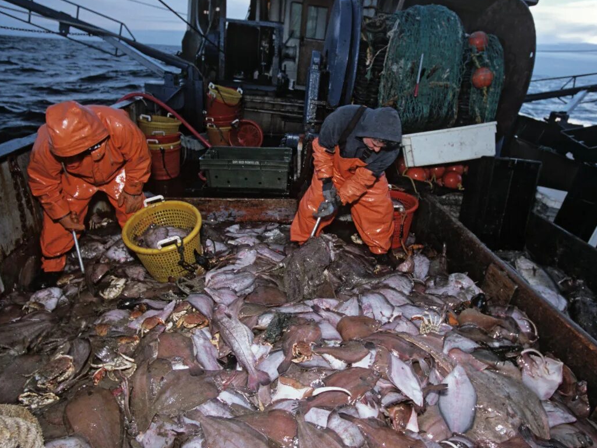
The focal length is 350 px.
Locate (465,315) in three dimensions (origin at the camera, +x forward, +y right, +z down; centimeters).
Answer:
(309, 148, 81)

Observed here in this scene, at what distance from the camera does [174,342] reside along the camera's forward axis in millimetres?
2639

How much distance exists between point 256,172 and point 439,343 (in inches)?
131

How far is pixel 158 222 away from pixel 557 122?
10217 mm

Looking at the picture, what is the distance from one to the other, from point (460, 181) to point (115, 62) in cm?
6236

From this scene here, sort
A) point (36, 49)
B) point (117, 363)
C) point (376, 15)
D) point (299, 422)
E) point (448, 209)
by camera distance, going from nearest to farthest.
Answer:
point (299, 422)
point (117, 363)
point (448, 209)
point (376, 15)
point (36, 49)

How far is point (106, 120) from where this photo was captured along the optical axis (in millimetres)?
3635

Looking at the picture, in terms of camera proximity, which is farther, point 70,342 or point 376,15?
point 376,15

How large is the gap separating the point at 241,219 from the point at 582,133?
7.34 metres

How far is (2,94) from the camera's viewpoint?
17883 millimetres

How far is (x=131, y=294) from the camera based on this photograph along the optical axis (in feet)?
11.2

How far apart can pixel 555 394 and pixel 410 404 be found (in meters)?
1.21

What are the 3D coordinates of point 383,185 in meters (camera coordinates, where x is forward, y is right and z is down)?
(4.11, 1.01, -0.46)

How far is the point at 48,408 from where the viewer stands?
93.6 inches

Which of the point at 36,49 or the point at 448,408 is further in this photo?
the point at 36,49

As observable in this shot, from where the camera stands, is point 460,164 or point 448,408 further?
point 460,164

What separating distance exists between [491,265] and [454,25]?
394 centimetres

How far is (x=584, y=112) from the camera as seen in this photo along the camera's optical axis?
27.1m

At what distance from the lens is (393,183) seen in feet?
18.6

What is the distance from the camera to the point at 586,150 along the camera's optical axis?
5922 mm

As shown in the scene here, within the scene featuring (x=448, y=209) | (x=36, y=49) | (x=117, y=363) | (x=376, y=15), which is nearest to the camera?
(x=117, y=363)

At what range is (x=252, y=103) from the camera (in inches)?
309

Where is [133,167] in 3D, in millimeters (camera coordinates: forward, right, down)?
(3897, -1787, -623)
